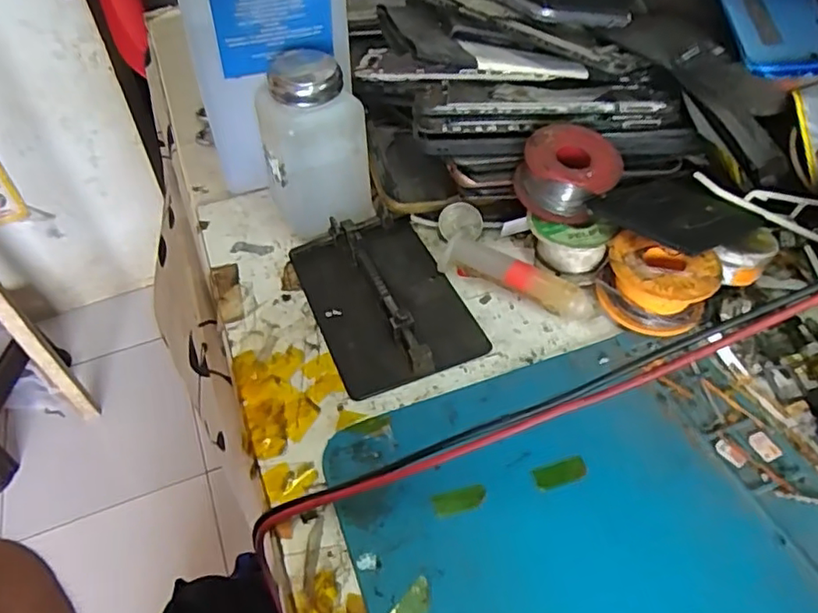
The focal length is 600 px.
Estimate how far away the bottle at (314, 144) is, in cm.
36.1
